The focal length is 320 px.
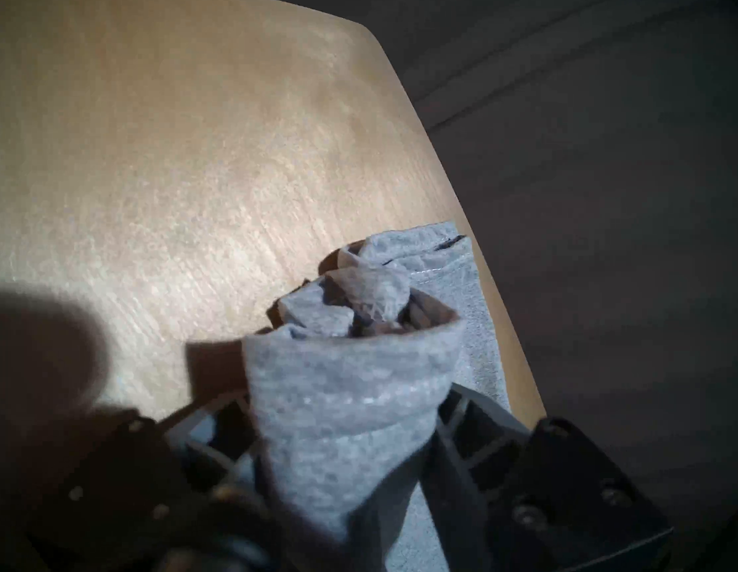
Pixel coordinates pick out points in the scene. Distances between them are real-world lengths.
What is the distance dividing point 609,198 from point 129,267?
82.4 centimetres

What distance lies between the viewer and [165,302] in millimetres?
82

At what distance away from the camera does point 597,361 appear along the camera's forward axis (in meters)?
0.820

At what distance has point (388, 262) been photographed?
0.156 metres

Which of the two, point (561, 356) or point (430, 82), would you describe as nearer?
point (430, 82)

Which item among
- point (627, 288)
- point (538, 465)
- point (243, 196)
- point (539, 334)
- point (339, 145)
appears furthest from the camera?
point (539, 334)

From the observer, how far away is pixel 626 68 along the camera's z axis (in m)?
0.501

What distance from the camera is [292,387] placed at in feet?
0.219

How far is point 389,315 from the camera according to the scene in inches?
4.20

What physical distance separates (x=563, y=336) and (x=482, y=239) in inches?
13.52

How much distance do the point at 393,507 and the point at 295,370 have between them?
51mm

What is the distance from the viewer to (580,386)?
0.879 metres

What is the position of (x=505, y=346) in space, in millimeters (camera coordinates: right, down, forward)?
(119, 53, 280)

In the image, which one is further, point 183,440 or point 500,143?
point 500,143

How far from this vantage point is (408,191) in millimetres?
209

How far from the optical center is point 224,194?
10.4 centimetres

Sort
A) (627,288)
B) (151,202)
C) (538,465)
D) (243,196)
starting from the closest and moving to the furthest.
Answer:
(538,465), (151,202), (243,196), (627,288)

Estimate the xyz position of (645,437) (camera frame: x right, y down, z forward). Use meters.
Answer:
(0.835, 0.458, 0.833)

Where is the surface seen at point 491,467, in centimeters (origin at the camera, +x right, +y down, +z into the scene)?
(2.8, 4.1, 6.9)

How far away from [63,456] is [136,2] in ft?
0.482

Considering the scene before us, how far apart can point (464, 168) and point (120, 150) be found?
30.16 inches
